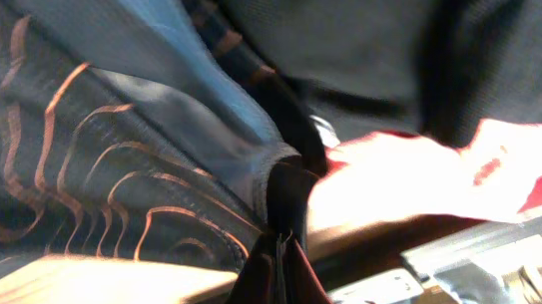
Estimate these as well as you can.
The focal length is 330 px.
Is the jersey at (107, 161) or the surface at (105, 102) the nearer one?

the surface at (105, 102)

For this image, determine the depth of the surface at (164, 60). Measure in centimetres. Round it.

12 cm

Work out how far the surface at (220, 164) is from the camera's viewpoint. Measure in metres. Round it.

0.16 m

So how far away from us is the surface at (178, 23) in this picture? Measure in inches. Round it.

4 in

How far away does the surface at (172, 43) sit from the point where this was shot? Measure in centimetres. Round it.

11 cm

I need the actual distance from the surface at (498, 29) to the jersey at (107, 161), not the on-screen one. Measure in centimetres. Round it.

16 cm

